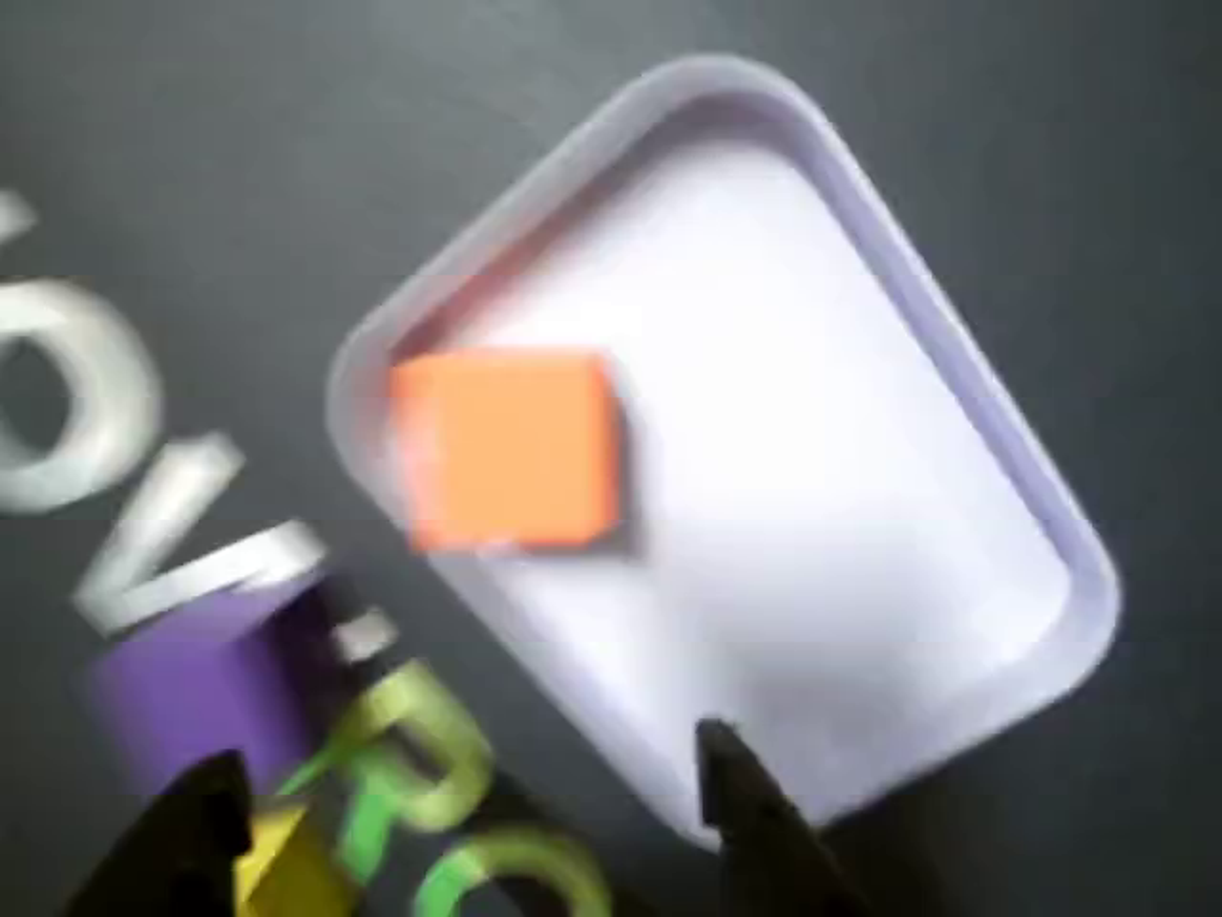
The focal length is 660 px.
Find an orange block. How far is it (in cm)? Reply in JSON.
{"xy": [510, 447], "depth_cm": 8.6}
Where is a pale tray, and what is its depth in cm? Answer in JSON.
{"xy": [842, 499], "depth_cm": 10.9}
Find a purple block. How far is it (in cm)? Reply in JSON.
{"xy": [201, 679], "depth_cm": 9.7}
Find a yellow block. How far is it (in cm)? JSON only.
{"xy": [298, 868], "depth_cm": 12.6}
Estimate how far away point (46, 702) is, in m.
0.131
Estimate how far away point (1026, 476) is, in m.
0.101
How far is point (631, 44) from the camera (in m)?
0.092
